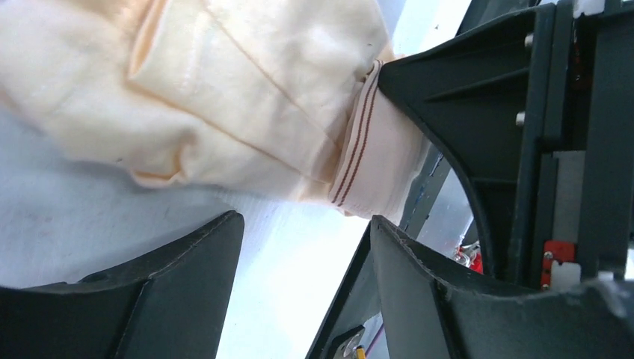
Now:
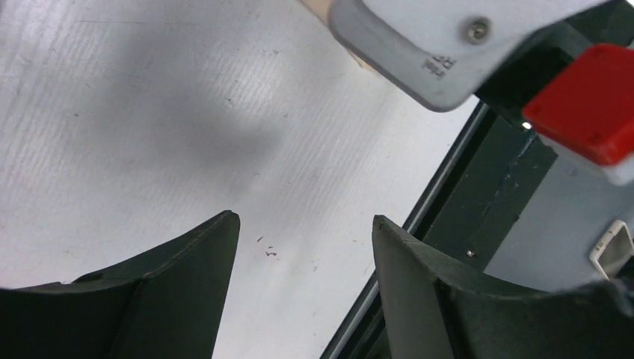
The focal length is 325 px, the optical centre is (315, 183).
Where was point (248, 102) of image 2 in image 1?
hidden
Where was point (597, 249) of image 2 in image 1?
hidden
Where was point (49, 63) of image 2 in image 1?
out of view
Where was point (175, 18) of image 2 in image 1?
[50, 279]
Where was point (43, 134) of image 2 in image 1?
out of view
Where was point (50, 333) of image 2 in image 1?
on the gripper
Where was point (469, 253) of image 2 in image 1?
hidden
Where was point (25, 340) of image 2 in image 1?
on the gripper
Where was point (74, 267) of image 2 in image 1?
out of view
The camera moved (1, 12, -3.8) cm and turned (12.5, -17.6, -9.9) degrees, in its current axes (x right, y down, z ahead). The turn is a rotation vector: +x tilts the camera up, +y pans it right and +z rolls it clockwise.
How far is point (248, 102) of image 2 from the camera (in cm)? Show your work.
Same point in image 1: hidden, so can't triangulate
Depth by eye ≈ 18.3 cm
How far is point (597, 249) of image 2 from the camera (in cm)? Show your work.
Same point in image 1: hidden, so can't triangulate
Depth by eye ≈ 53.2 cm
